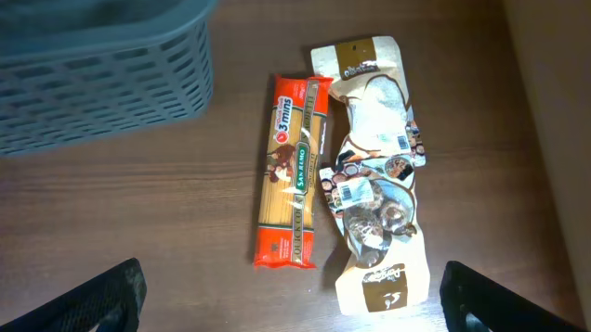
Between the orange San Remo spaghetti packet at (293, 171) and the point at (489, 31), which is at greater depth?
The point at (489, 31).
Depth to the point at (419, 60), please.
About 55.3cm.
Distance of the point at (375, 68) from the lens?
About 51.6cm.
